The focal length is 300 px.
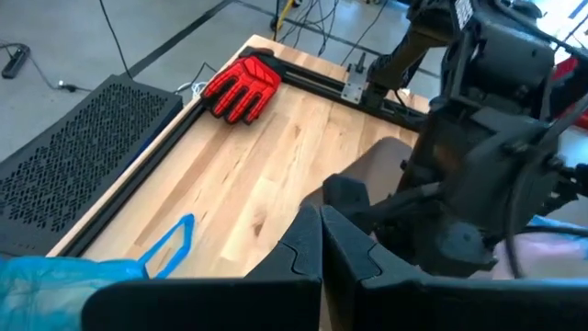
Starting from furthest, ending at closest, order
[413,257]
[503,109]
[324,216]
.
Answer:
[413,257] → [503,109] → [324,216]

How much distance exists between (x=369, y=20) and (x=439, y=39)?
9.898ft

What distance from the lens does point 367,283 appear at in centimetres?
5.7

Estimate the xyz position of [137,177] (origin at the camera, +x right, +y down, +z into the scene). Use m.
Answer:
(-0.284, 0.017, 0.528)

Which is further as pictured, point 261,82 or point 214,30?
point 214,30

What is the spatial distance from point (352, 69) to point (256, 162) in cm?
46.6

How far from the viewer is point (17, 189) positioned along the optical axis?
674 millimetres

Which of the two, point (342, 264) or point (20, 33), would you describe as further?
point (20, 33)

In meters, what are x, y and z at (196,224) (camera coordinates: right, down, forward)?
(-0.172, 0.097, 0.508)

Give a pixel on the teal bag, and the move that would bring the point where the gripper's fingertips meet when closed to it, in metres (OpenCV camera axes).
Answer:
(55,285), offset (-0.243, 0.094, 0.175)

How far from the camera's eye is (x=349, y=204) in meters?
0.295

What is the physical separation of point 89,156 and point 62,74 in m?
1.448

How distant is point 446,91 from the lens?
0.244m

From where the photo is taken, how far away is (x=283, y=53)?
0.902 metres

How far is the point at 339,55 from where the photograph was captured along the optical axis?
255.1 centimetres

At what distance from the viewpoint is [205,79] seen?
202.5 centimetres

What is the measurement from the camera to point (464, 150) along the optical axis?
225mm

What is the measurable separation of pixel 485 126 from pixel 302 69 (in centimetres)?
68.9
